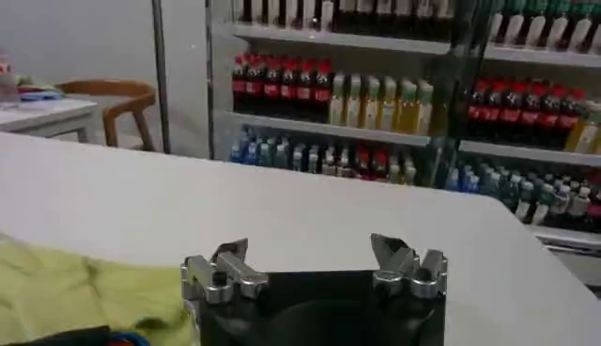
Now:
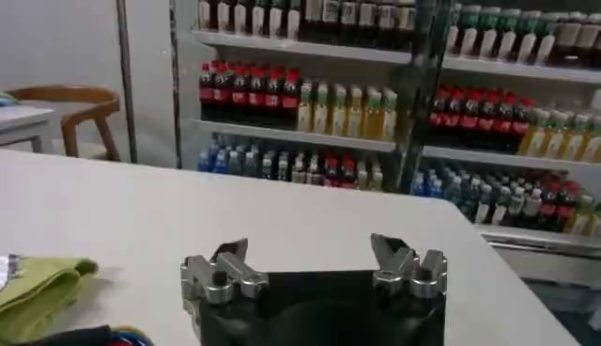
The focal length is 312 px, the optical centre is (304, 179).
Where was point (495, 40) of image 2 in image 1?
[544, 27]
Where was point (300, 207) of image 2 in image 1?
[337, 201]
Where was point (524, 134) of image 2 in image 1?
[572, 129]
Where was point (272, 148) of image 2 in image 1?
[303, 141]
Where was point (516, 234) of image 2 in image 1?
[558, 235]
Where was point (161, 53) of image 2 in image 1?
[191, 47]
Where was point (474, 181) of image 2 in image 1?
[514, 178]
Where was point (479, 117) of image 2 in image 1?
[522, 110]
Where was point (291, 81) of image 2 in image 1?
[323, 73]
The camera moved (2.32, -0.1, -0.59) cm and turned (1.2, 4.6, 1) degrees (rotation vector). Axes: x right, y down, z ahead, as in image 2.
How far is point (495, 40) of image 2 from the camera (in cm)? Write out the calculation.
Match in image 1: (544, 27)
Lens distortion: small
Without the rotation = (544, 27) rotated by (-1.2, -4.6, -1) degrees = (502, 39)
Disparity in x = 502 - 495 = 7 px, too small to triangulate
Depth by eye ≈ 119.7 cm
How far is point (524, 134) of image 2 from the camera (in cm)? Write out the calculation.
Match in image 1: (572, 129)
Lens distortion: small
Without the rotation = (572, 129) rotated by (-1.2, -4.6, -1) degrees = (530, 134)
Disparity in x = 530 - 524 = 6 px, too small to triangulate
Depth by eye ≈ 129.2 cm
